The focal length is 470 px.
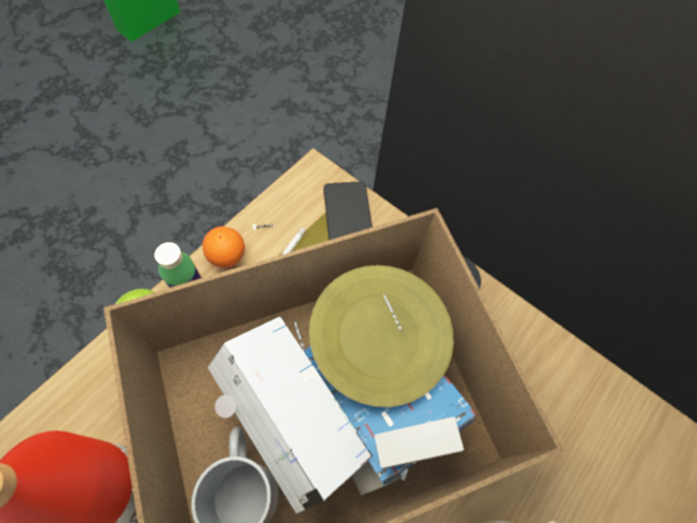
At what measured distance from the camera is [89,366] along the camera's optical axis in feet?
2.127

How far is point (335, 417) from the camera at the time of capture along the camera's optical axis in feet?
1.691

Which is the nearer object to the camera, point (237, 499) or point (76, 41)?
point (237, 499)

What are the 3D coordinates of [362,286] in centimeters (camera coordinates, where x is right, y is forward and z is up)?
(1.7, 58.6, -3.0)

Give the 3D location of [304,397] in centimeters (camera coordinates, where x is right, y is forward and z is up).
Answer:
(-4.8, 51.1, -14.7)

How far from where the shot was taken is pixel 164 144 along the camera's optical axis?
69.73 inches

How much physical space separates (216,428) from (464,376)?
342 mm

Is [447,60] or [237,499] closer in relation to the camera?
[237,499]

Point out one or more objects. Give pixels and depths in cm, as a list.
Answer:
- plate (375,338): 56.7 cm
- coin (225,405): 52.1 cm
- block (418,442): 48.1 cm
- mug (235,488): 58.6 cm

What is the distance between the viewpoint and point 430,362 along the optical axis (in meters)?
0.552

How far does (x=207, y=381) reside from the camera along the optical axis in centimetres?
64.5

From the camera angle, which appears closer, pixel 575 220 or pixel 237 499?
pixel 237 499

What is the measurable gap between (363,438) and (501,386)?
0.566ft

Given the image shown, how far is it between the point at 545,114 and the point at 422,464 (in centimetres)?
57.1

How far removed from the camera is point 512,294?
730 millimetres

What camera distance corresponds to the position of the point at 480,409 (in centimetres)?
63.5

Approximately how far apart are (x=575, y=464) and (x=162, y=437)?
0.528m

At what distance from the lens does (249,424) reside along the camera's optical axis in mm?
516
